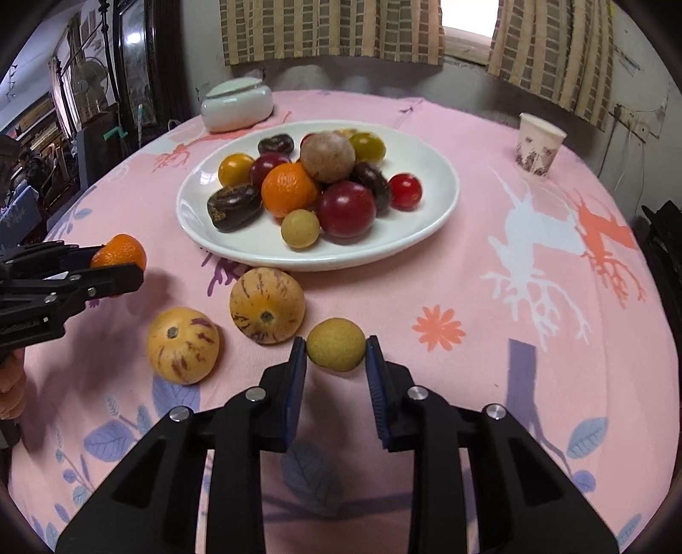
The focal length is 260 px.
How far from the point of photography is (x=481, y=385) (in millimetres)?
125

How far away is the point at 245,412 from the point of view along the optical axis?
6.7 centimetres

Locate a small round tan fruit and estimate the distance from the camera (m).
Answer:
[336,350], 0.113 m

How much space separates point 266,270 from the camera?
0.441 feet

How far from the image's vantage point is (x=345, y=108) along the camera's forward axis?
1.346 feet

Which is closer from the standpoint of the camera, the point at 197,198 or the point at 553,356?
the point at 553,356

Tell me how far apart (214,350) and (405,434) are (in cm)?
10.4

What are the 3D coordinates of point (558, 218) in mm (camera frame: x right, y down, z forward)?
(248, -67, 211)

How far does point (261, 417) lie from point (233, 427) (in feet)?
0.04

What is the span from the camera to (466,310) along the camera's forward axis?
0.516 feet

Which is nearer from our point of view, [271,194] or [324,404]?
[324,404]

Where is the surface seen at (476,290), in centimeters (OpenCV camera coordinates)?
(9.8, 0.8, 16.7)

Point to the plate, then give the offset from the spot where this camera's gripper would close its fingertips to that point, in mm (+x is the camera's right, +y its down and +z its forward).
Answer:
(439, 192), offset (88, -111, 79)

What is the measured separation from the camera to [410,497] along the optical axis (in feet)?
0.30

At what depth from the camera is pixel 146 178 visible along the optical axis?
0.954 ft

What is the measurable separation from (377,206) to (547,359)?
0.17 meters

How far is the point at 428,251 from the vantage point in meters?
0.19

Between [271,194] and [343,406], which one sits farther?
[271,194]

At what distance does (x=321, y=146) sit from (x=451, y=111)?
1.444ft
